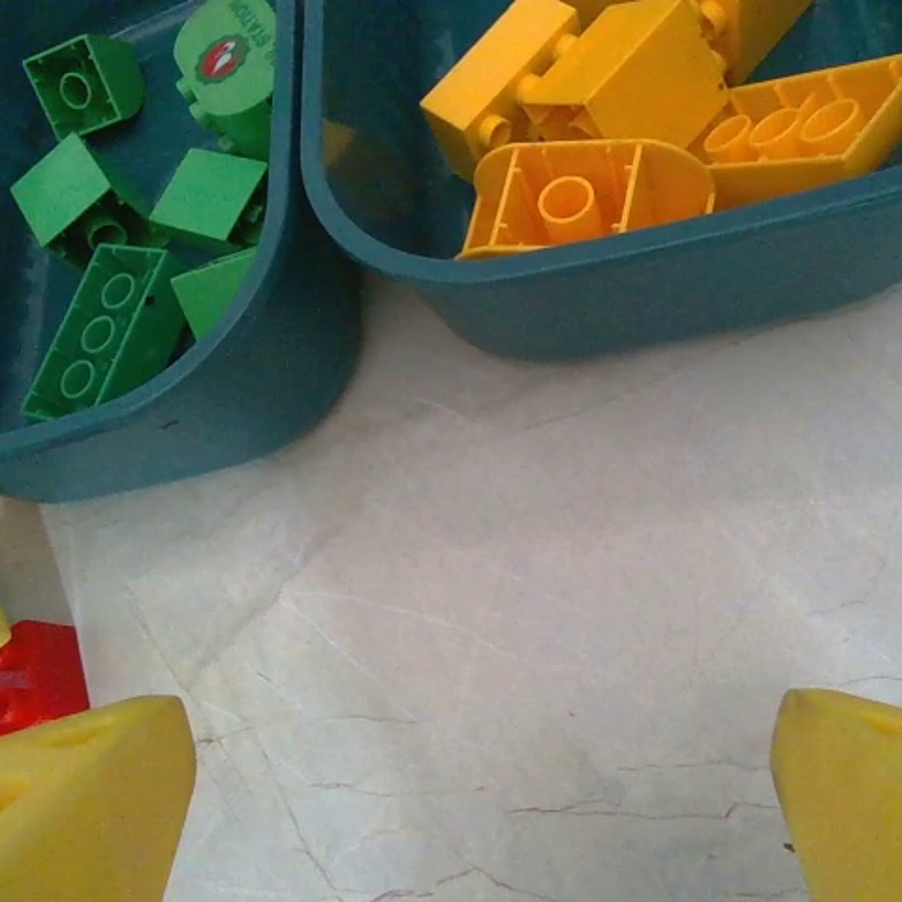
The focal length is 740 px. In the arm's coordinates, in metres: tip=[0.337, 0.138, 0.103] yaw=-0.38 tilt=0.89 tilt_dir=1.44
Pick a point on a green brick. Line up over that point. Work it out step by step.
Green brick: at (211, 202)
Going straight down, the gripper lands at: (596, 743)
Error right in the image ≈ -0.113 m
Error up in the image ≈ 0.172 m
Image right, in the arm's axes = (cos(yaw), sin(yaw)) = (cos(-0.38), sin(-0.38)) = (0.929, -0.371)
Image up, in the arm's axes = (-sin(yaw), cos(yaw)) = (0.371, 0.929)
Move = error right · image right + error up · image up = -0.113 · (0.929, -0.371) + 0.172 · (0.371, 0.929) = (-0.041, 0.202) m
Target = tip + move = (0.337, 0.138) + (-0.041, 0.202) = (0.296, 0.340) m
Length of the move = √((-0.041)² + 0.202²) = 0.206 m
Lined up already (within 0.02 m)? 0.206 ≥ 0.02, so no
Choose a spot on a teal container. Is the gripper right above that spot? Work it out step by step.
Teal container: at (805, 254)
Going straight down, the gripper lands at: (596, 743)
Error right in the image ≈ 0.058 m
Error up in the image ≈ 0.090 m
Image right, in the arm's axes = (cos(yaw), sin(yaw)) = (cos(-0.38), sin(-0.38)) = (0.929, -0.371)
Image up, in the arm's axes = (-sin(yaw), cos(yaw)) = (0.371, 0.929)
Move = error right · image right + error up · image up = 0.058 · (0.929, -0.371) + 0.090 · (0.371, 0.929) = (0.087, 0.062) m
Target = tip + move = (0.337, 0.138) + (0.087, 0.062) = (0.424, 0.200) m
Length of the move = √(0.087² + 0.062²) = 0.107 m
Lined up (within 0.02 m)? 0.107 ≥ 0.02, so no
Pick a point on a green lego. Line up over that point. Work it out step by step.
Green lego: at (87, 79)
Going straight down, the gripper lands at: (596, 743)
Error right in the image ≈ -0.177 m
Error up in the image ≈ 0.246 m
Image right, in the arm's axes = (cos(yaw), sin(yaw)) = (cos(-0.38), sin(-0.38)) = (0.929, -0.371)
Image up, in the arm's axes = (-sin(yaw), cos(yaw)) = (0.371, 0.929)
Move = error right · image right + error up · image up = -0.177 · (0.929, -0.371) + 0.246 · (0.371, 0.929) = (-0.073, 0.294) m
Target = tip + move = (0.337, 0.138) + (-0.073, 0.294) = (0.264, 0.432) m
Length of the move = √((-0.073)² + 0.294²) = 0.303 m
Lined up already (within 0.02 m)? 0.303 ≥ 0.02, so no
